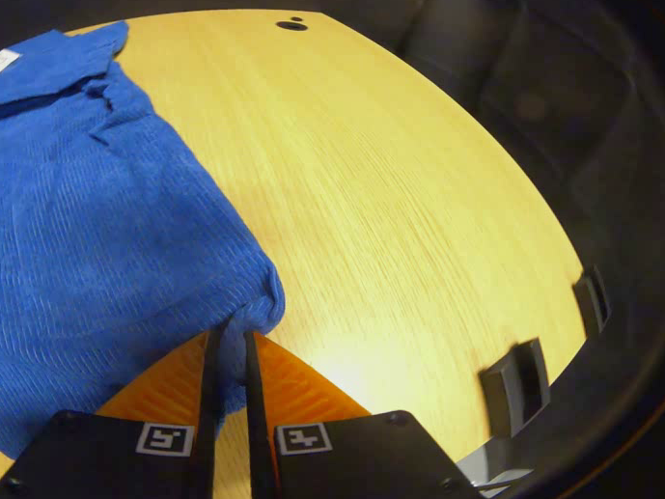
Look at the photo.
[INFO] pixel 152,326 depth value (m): 0.13
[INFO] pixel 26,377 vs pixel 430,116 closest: pixel 26,377
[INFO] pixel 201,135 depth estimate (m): 0.21
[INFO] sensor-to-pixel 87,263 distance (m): 0.13
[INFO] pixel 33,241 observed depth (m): 0.12
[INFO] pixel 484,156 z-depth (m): 0.32
